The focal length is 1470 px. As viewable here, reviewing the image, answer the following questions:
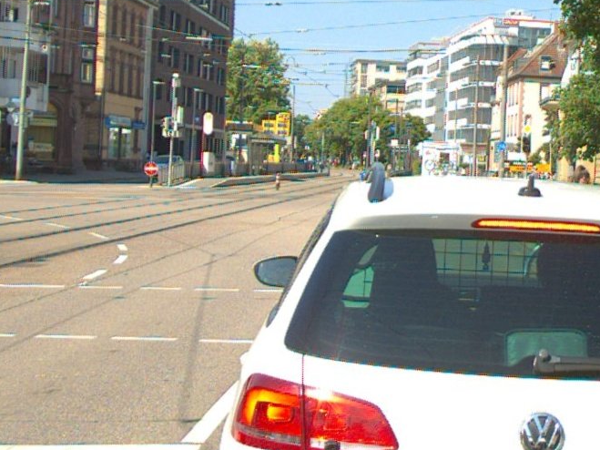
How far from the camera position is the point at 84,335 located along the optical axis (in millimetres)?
12544

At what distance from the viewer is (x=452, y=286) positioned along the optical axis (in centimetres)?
376

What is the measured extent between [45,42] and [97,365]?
237ft

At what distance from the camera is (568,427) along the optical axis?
351 centimetres

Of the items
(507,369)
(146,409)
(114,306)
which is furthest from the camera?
(114,306)

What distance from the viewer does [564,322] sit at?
12.5ft

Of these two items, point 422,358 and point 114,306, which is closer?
point 422,358

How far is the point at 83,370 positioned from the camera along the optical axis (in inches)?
414

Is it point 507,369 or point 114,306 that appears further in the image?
point 114,306

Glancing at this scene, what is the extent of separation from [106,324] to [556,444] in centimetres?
998

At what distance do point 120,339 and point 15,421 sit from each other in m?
3.76

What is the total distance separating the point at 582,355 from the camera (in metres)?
3.68

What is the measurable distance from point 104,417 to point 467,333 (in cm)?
530

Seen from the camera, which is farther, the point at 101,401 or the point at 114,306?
the point at 114,306

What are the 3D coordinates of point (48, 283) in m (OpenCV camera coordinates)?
(-2.90, 0.64, 17.63)

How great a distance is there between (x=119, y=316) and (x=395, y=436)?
34.5 feet

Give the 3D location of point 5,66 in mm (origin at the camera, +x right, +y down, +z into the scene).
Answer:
(-14918, -7774, 77173)

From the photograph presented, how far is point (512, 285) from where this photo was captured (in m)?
3.73

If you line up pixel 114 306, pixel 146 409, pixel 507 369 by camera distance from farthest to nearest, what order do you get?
pixel 114 306 → pixel 146 409 → pixel 507 369

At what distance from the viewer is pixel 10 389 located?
9.71 metres

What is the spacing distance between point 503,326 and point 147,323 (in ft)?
32.7

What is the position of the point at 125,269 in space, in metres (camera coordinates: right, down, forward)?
(-2.30, 0.56, 20.07)

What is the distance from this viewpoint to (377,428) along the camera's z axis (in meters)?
3.62
